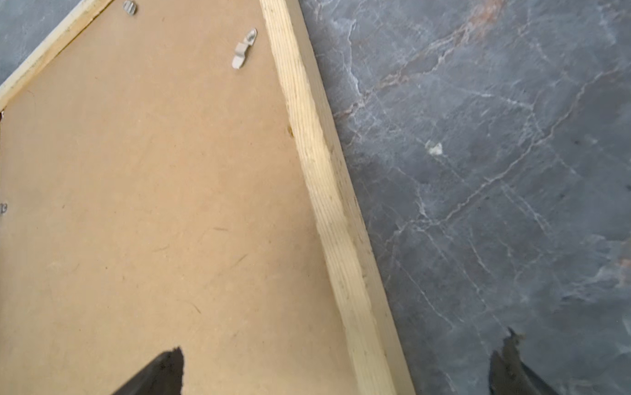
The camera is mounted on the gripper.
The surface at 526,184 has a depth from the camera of 4.4 in.
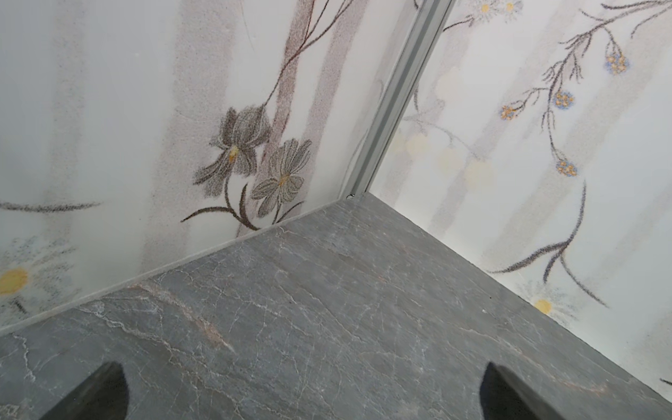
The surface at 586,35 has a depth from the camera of 17.9 in.
